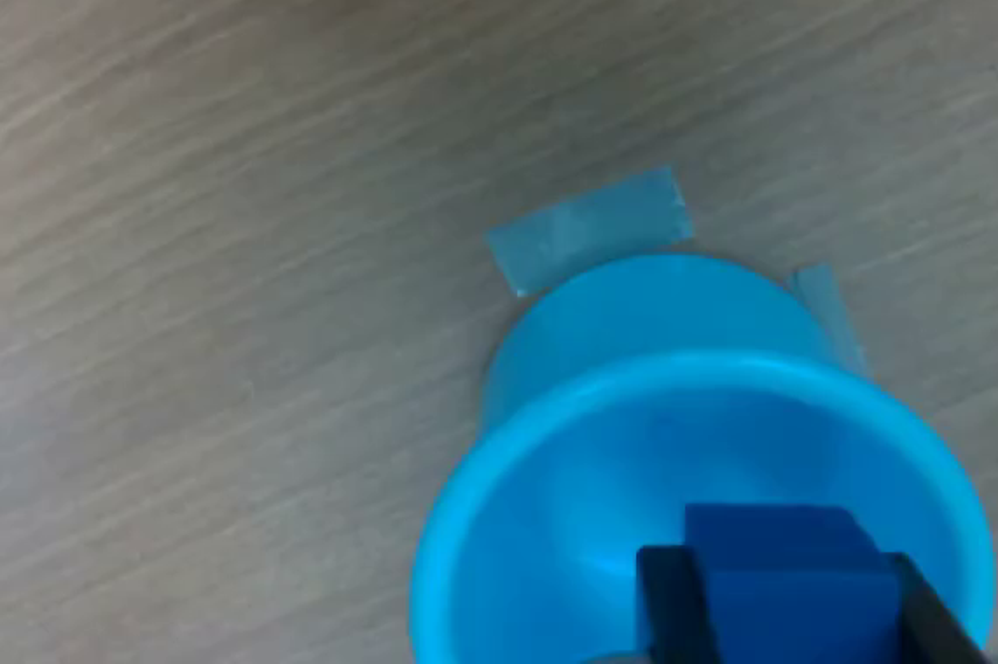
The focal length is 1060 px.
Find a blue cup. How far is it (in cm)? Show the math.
Location: (666, 383)
Endpoints: (461, 466), (943, 443)
Span in the image = √((943 - 461)² + (466 - 443)²) = 483 px
Actual span ≈ 7.7 cm
Depth = focal length × actual span / span in the image = 1060 × 7.7 / 483 = 16.9 cm
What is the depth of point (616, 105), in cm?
22.9
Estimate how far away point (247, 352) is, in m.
0.248
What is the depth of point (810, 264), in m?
0.241
